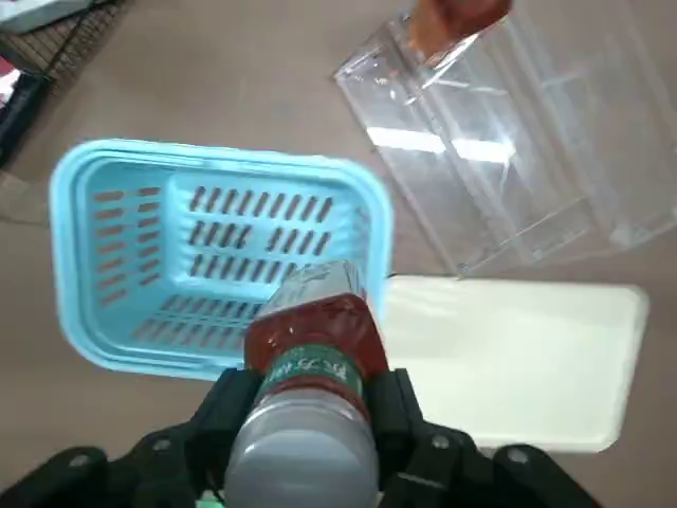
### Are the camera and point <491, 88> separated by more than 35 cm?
yes

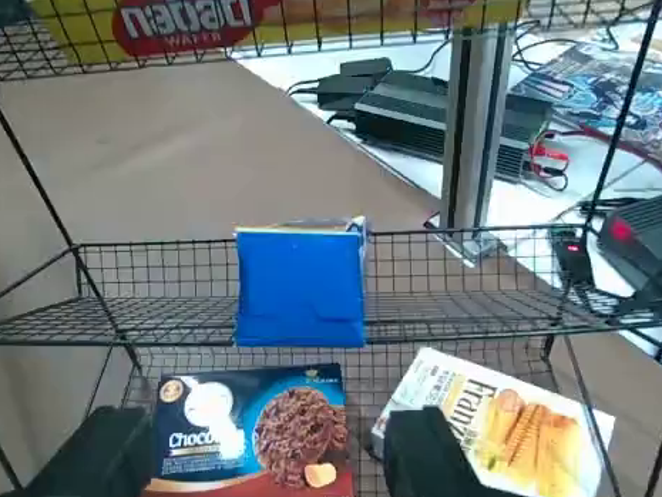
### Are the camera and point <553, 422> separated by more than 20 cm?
yes

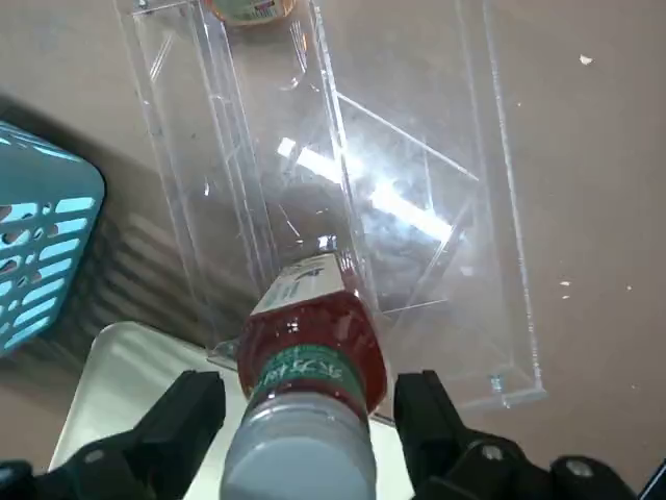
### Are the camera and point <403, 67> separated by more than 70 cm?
no

